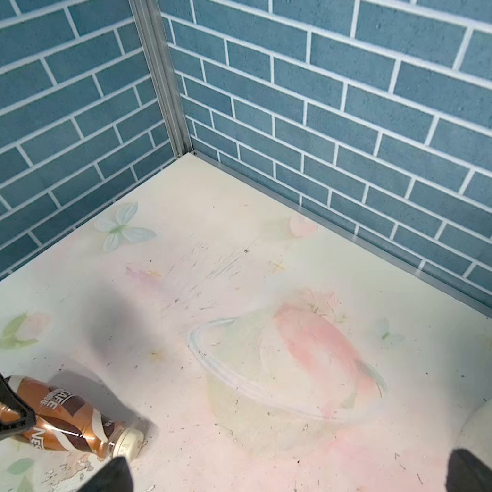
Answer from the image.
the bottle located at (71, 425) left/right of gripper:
Left
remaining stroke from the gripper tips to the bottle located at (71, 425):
180 millimeters
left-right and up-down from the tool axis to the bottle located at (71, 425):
Left 231 millimeters, then down 194 millimeters
